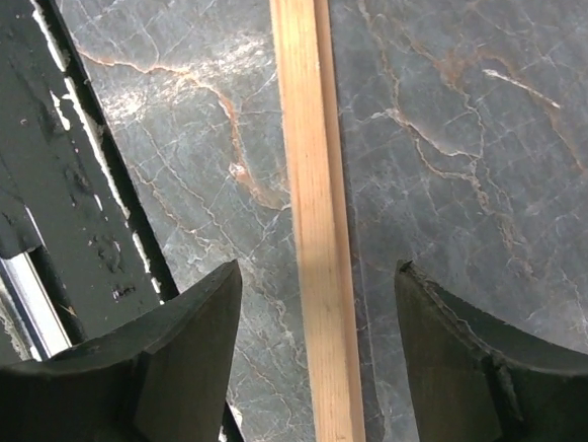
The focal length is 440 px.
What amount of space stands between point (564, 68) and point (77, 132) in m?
0.193

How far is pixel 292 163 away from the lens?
0.516 ft

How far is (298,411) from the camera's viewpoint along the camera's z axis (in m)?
0.195

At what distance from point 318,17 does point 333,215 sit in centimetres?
6.9

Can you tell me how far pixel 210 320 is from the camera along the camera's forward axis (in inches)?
4.32

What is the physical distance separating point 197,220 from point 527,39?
14.8 cm

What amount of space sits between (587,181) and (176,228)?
0.168 meters

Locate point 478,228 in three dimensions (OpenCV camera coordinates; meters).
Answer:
(0.076, 0.003, 0.174)

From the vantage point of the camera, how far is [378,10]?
164 millimetres

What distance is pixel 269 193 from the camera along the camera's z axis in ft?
0.588

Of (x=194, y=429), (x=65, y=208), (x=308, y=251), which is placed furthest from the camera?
(x=65, y=208)

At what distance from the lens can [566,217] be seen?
0.171 metres

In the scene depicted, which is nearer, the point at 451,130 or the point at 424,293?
the point at 424,293

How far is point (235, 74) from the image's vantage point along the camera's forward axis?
0.566ft

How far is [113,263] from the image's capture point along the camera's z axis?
19.0 centimetres

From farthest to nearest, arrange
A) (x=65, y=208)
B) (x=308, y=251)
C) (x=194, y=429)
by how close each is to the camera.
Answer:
(x=65, y=208) → (x=308, y=251) → (x=194, y=429)

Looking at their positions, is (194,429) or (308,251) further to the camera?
(308,251)

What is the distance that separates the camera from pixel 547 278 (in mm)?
175

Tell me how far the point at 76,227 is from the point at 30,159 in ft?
0.107

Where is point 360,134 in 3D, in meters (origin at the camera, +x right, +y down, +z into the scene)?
(0.027, -0.034, 0.172)

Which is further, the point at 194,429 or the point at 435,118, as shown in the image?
the point at 435,118

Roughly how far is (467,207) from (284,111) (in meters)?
0.083

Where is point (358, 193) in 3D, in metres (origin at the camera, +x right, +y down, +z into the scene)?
(0.027, -0.011, 0.176)
